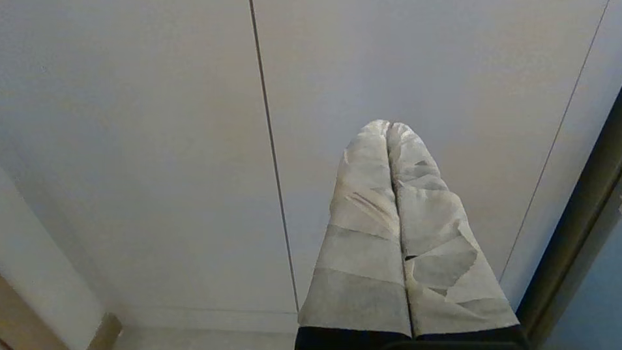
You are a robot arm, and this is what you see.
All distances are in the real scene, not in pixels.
**what is distance between the spot at (167, 336) and the spot at (88, 176)**
61.7 centimetres

**Depth-wise, the spot at (88, 176) or the spot at (167, 336): which comes first?**
the spot at (88, 176)

**Ranking the spot at (72, 154) and the spot at (97, 39) by distance from the camera, which comes out farther?**
the spot at (72, 154)

**For the log: distance between the spot at (304, 18) and the spot at (72, 154)?**
59.8 centimetres

**The spot at (97, 128): more than 200 centimetres from the lens or not? Answer yes or no.**
no

**is the spot at (463, 188) more distant from the lens than the spot at (304, 18)
Answer yes or no.**
yes

**Let me check the distance from the spot at (463, 188) to the spot at (97, 128).**
73.8 centimetres

